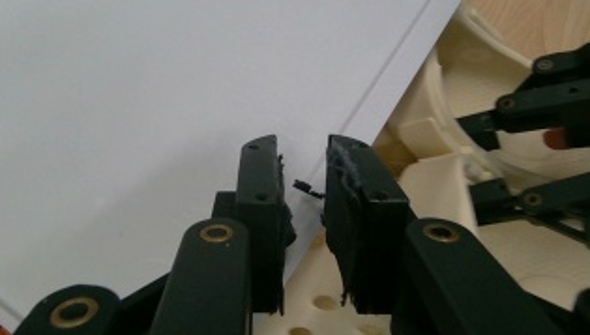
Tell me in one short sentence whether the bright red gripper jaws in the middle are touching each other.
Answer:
The jaws in the middle are black, not red, and there is a gap between them.
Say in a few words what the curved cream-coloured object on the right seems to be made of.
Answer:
Molded plastic
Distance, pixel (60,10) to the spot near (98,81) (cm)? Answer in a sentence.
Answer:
They're about 3.2 centimetres apart.
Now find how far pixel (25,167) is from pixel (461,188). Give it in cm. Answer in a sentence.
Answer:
I get 15.8 centimetres.
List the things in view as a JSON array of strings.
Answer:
["pair of gripper jaws in the foreground", "second set of jointed gripper arms at the right", "flat white panel", "curved cream-coloured object", "cream-coloured surface with round holes", "wood-look surface"]
